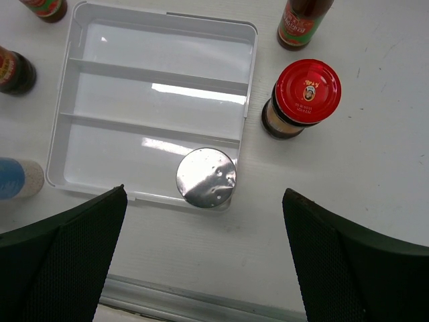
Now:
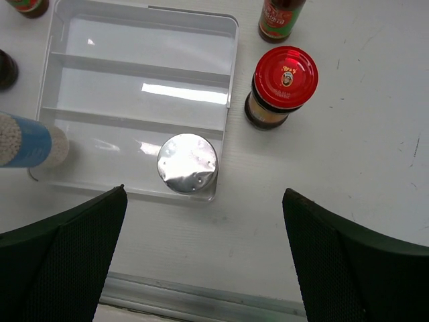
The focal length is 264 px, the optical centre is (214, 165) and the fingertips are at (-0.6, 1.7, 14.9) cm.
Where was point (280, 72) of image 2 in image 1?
[302, 86]
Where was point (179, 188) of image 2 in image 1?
[198, 203]
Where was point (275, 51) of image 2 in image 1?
[298, 65]
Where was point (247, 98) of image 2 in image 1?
[264, 107]
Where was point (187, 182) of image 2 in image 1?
[206, 198]
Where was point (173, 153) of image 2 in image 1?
[193, 168]
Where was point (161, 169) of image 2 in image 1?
[179, 182]
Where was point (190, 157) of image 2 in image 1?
[210, 173]
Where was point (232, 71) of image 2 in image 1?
[250, 79]
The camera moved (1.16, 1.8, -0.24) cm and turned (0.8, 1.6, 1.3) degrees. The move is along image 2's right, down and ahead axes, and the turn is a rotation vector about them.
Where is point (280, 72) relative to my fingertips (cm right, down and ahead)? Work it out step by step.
In image 1: (302, 86)
Lens distortion: small
With the camera's turn undone = (302, 86) rotated by (-0.8, -1.6, -1.3) degrees = (292, 89)
Parallax in y = 89 - 72 = 17 px
Pixels from centre = 89 - 165 = -76 px
Depth = (focal length * move down - pixels from centre * move ahead) / parallax = (264 * 1.8 - (-76) * (-0.24)) / 17 = (475.2 - 18.24) / 17 = 456.96 / 17 = 26.9 cm
Right of the camera = (x - centre x) * depth / focal length = (280 - 214) * 26.9 / 264 = 6.7 cm
Down from the camera = (y - centre y) * depth / focal length = (72 - 165) * 26.9 / 264 = -9.5 cm
Offset = (right, down, depth) - fingertips = (6.7, -9.5, 26.9) - (-0.6, 1.7, 14.9) = (7.3, -11.2, 12.0) cm
Between the fingers? no
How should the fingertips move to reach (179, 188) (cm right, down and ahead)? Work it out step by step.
In image 1: (198, 203)
Lens distortion: small
With the camera's turn undone = (198, 203) rotated by (-0.8, -1.6, -1.3) degrees = (191, 207)
Parallax in y = 207 - 188 = 19 px
Pixels from centre = 207 - 165 = 42 px
Depth = (focal length * move down - pixels from centre * move ahead) / parallax = (264 * 1.8 - 42 * (-0.24)) / 19 = (475.2 - (-10.08)) / 19 = 485.28 / 19 = 25.5 cm
Right of the camera = (x - centre x) * depth / focal length = (179 - 214) * 25.5 / 264 = -3.4 cm
Down from the camera = (y - centre y) * depth / focal length = (188 - 165) * 25.5 / 264 = 2.2 cm
Offset = (right, down, depth) - fingertips = (-3.4, 2.2, 25.5) - (-0.6, 1.7, 14.9) = (-2.8, 0.5, 10.6) cm
Between the fingers? no
